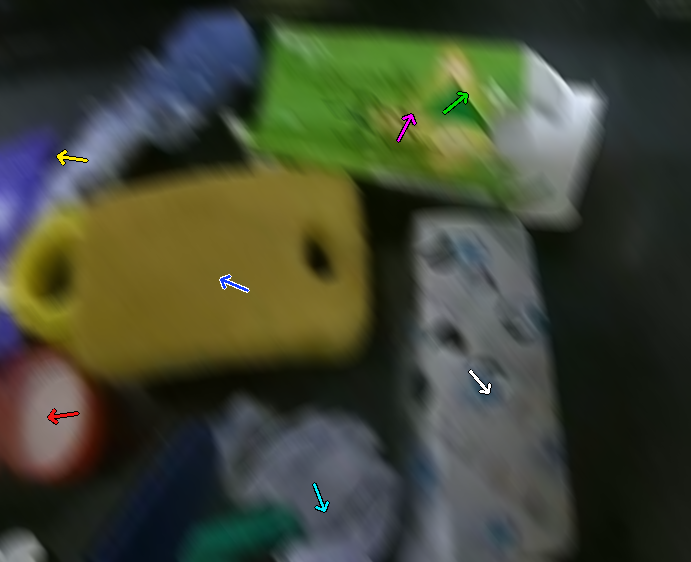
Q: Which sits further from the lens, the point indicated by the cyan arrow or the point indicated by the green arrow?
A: Between the point indicated by the cyan arrow and the point indicated by the green arrow, the one that lies farther from the camera is the point indicated by the green arrow.
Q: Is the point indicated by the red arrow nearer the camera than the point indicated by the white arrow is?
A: no
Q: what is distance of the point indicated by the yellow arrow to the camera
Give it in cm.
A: The z-distance from the camera to the point indicated by the yellow arrow is 29.8 cm.
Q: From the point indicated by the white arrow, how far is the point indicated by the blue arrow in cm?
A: Straight-line distance, the point indicated by the white arrow to the point indicated by the blue arrow: 9.2 cm.
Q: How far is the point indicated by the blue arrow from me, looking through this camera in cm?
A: The range from the camera to the point indicated by the blue arrow is 20.5 cm.
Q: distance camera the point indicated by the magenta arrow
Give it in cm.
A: The z-distance from the camera to the point indicated by the magenta arrow is 22.1 cm.
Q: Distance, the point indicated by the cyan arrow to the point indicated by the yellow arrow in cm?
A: The distance of the point indicated by the cyan arrow from the point indicated by the yellow arrow is about 22.8 cm.
